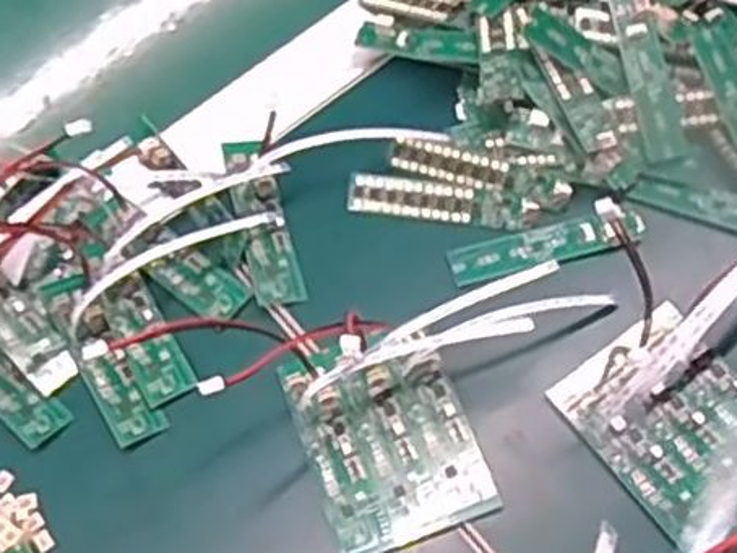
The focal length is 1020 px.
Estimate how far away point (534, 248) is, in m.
0.45
